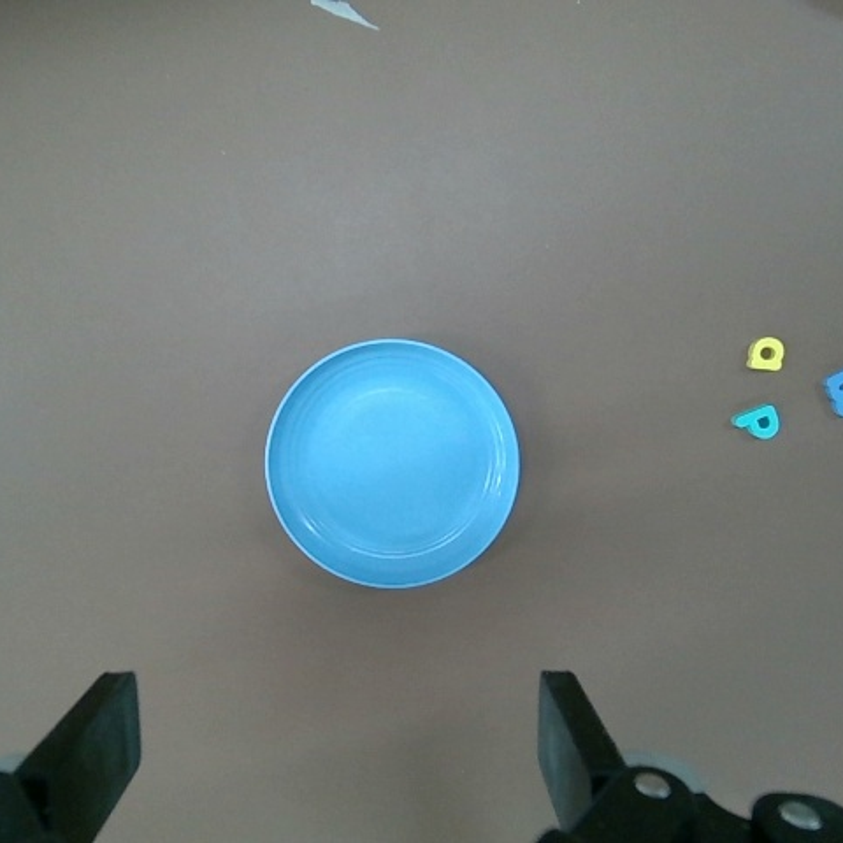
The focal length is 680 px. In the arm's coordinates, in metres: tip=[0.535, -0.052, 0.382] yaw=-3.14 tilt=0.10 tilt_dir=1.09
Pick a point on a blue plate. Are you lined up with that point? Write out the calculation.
Blue plate: at (394, 464)
Spot straight below the gripper: (393, 420)
Offset right in the image ≈ 0.000 m
Offset up in the image ≈ -0.036 m
Image right, in the arm's axes = (cos(yaw), sin(yaw)) = (cos(-3.14), sin(-3.14)) = (-1.000, -0.002)
Image up, in the arm's axes = (-sin(yaw), cos(yaw)) = (0.002, -1.000)
Move = offset right × image right + offset up × image up = 0.000 × (-1.000, -0.002) + (-0.036) × (0.002, -1.000) = (0.000, 0.036) m
Target = tip + move = (0.535, -0.052) + (0.000, 0.036) = (0.535, -0.016) m
Distance to move = √(0.000² + 0.036²) = 0.036 m
Lined up (within 0.02 m)? 0.036 ≥ 0.02, so no
